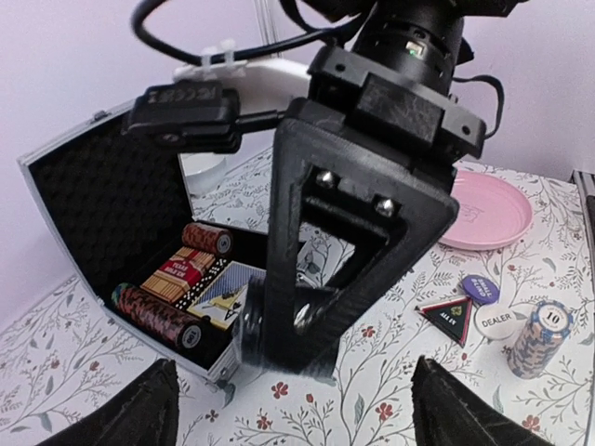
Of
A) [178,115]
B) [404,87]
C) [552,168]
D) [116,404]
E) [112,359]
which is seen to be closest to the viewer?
[116,404]

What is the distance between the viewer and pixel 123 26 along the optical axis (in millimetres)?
460

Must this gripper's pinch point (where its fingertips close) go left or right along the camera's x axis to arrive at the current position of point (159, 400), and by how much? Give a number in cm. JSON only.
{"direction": "left", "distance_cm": 4.0}

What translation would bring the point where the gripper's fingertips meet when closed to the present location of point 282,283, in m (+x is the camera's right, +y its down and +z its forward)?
(-0.004, -0.032, 0.002)

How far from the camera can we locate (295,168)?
0.304 feet

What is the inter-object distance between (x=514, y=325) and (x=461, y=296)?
0.222 feet

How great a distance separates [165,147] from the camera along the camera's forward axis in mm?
143

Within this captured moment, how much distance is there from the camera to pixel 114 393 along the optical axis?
270mm

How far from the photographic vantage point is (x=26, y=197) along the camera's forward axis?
15.76 inches

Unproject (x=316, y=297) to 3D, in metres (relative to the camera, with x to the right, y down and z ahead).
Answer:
(0.007, 0.026, 0.103)

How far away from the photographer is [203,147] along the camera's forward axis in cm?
14.4

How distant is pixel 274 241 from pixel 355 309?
0.03m

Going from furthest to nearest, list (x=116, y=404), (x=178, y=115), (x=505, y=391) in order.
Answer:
(x=505, y=391)
(x=178, y=115)
(x=116, y=404)

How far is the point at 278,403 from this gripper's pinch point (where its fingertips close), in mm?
193

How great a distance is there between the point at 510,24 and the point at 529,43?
1.91 inches

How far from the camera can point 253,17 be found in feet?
2.28

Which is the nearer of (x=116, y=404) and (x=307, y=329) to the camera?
(x=116, y=404)

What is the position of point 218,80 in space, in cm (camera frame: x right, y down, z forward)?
(-3.3, -6.1, 12.7)

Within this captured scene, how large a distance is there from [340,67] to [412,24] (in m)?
0.07

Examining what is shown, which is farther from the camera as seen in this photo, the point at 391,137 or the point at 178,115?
the point at 178,115

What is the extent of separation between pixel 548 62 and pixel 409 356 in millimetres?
570

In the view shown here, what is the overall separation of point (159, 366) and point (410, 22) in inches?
6.72

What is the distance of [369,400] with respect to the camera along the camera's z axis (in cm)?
23.8

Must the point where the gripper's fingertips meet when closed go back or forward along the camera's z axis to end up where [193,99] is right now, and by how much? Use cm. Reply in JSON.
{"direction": "forward", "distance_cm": 3.0}

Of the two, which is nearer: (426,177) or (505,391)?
(426,177)

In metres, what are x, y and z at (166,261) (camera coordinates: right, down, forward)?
(-0.178, 0.060, 0.416)

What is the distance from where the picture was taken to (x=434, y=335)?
27.7cm
